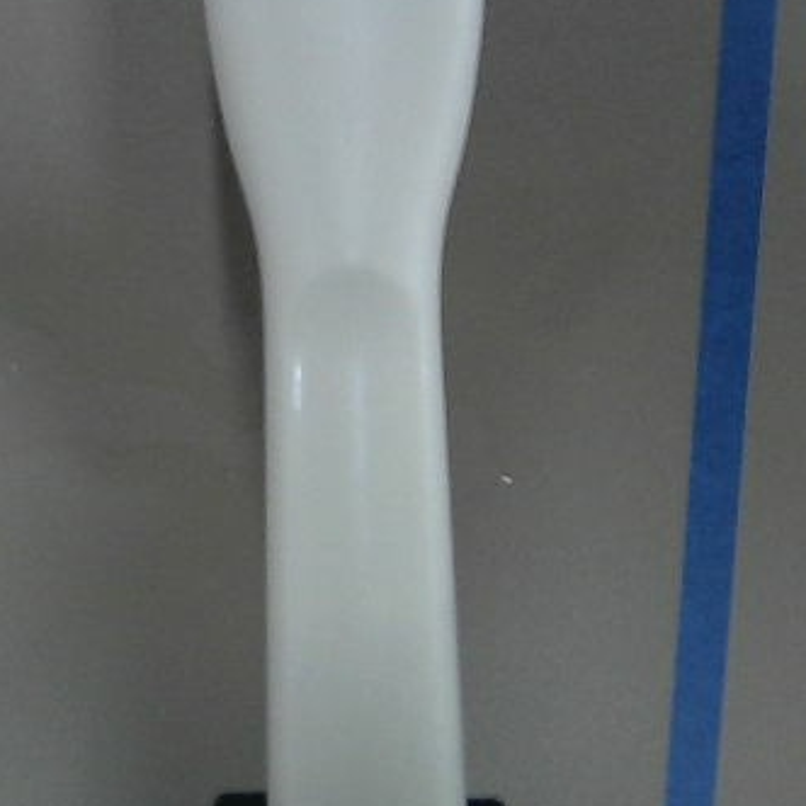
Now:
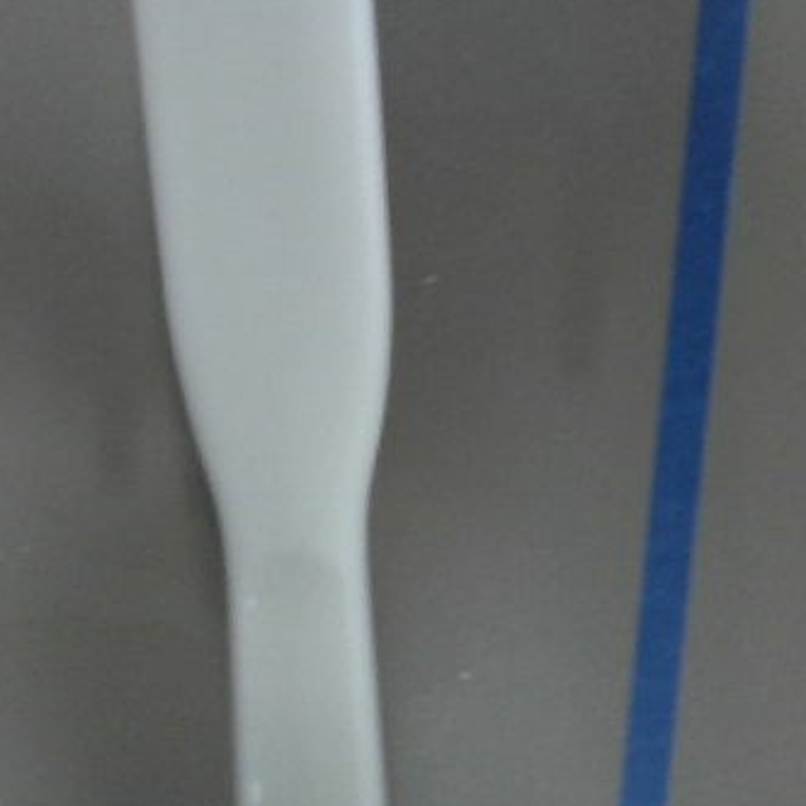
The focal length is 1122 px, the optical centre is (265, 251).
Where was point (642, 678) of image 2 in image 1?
[701, 468]
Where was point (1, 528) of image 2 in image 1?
out of view
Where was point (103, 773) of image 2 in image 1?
[119, 607]
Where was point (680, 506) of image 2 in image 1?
[738, 277]
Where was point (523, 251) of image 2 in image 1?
[556, 0]
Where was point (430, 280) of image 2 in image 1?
hidden
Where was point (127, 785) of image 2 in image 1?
[146, 618]
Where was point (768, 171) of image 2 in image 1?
out of view
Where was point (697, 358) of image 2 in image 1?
[753, 110]
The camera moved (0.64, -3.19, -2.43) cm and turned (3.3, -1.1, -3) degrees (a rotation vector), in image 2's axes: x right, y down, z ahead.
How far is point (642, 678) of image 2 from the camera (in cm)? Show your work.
In image 1: (701, 468)
Lens distortion: small
Without the rotation = (701, 468) rotated by (-3.3, 1.1, 3) degrees = (718, 562)
Parallax in y = 562 - 678 = -116 px
Pixels from centre = 562 - 251 = 311 px
Depth = (focal length × move down - pixels from centre × move ahead) / parallax = (1122 × (-3.19) - 311 × (-2.43)) / (-116) = (-3579.18 - (-755.73)) / (-116) = -2823.45 / (-116) = 24.3 cm
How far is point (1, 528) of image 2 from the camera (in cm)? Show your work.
In image 1: out of view, so can't triangulate
Depth by eye ≈ 24.5 cm
